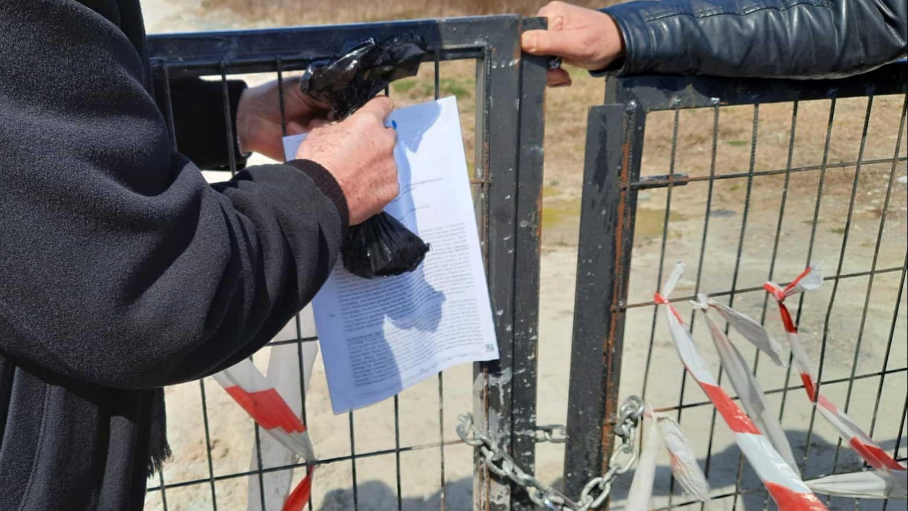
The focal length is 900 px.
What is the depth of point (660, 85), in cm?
94.3
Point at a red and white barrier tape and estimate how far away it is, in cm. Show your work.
Position in the image: (745, 374)
Opposite edges: (700, 293), (794, 470)
Size in pixels = √((794 - 700)² + (470 - 293)²) = 200 px
Actual size ≈ 22.8 cm
Depth = focal length · actual size / size in pixels = 900 · 22.8 / 200 = 102.6 cm
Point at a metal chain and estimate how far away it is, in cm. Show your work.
Position in the image: (558, 436)
Opposite edges: (486, 465), (634, 462)
Size in pixels = √((634 - 486)² + (465 - 462)²) = 148 px
Actual size ≈ 16.5 cm
Depth = focal length · actual size / size in pixels = 900 · 16.5 / 148 = 100.3 cm
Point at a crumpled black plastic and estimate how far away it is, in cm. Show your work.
Position in the image: (348, 96)
Opposite edges: (362, 43), (382, 275)
Size in pixels = √((382 - 362)² + (275 - 43)²) = 233 px
Actual size ≈ 22.3 cm
Depth = focal length · actual size / size in pixels = 900 · 22.3 / 233 = 86.1 cm
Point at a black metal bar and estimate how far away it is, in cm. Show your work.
Position in the image: (318, 43)
Opposite edges: (150, 56), (513, 29)
Size in pixels = √((513 - 150)² + (56 - 29)²) = 364 px
Actual size ≈ 35.1 cm
Depth = focal length · actual size / size in pixels = 900 · 35.1 / 364 = 86.8 cm
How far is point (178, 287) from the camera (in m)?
0.62
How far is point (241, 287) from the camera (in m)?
0.65
